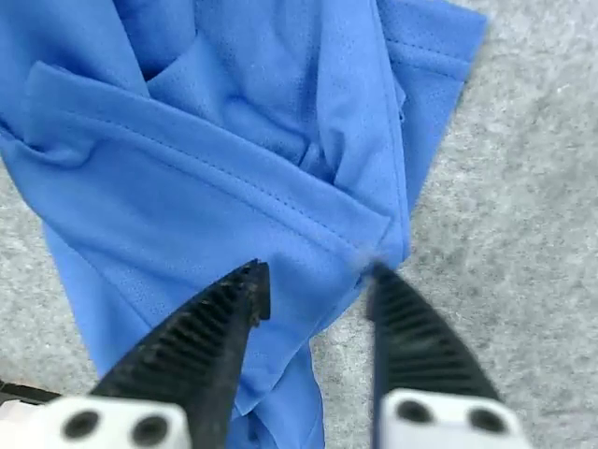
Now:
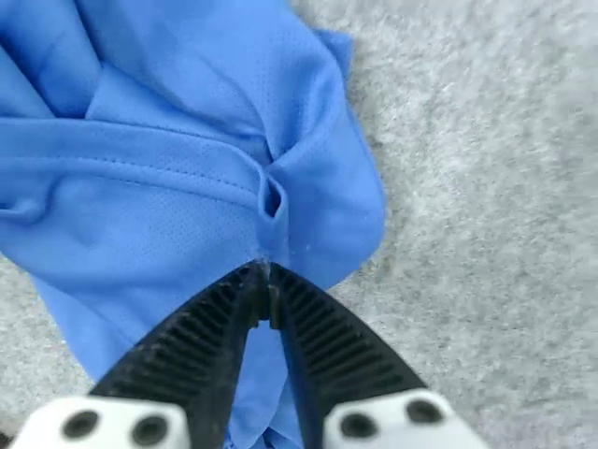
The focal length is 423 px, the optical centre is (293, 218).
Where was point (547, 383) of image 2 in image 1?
[568, 395]
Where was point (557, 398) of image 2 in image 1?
[573, 411]
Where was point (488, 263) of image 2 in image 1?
[550, 270]
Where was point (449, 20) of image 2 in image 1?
[583, 21]
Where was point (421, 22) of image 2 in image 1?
[556, 19]
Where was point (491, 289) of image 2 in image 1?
[544, 296]
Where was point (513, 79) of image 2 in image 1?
out of view
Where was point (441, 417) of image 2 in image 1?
on the gripper
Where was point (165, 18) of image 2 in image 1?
out of view
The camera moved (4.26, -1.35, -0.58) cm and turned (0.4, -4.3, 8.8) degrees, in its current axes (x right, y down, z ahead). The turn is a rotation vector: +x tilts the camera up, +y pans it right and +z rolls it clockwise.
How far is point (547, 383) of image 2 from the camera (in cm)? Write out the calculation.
In image 1: (568, 395)
Lens distortion: small
With the camera's turn undone = (568, 395) rotated by (-0.4, 4.3, -8.8) degrees = (643, 359)
Shift in x = 643 - 547 = 96 px
Pixels from centre = 643 - 293 = 350 px
Depth = (focal length × move right - pixels from centre × move ahead) / shift = (423 × 4.26 - 350 × (-0.58)) / 96 = (1801.98 - (-203)) / 96 = 2004.98 / 96 = 20.9 cm
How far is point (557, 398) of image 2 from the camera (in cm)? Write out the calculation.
In image 1: (573, 411)
Lens distortion: small
With the camera's turn undone = (573, 411) rotated by (-0.4, 4.3, -8.8) degrees = (651, 375)
Shift in x = 651 - 557 = 94 px
Pixels from centre = 651 - 293 = 358 px
Depth = (focal length × move right - pixels from centre × move ahead) / shift = (423 × 4.26 - 358 × (-0.58)) / 94 = (1801.98 - (-207.64)) / 94 = 2009.62 / 94 = 21.4 cm
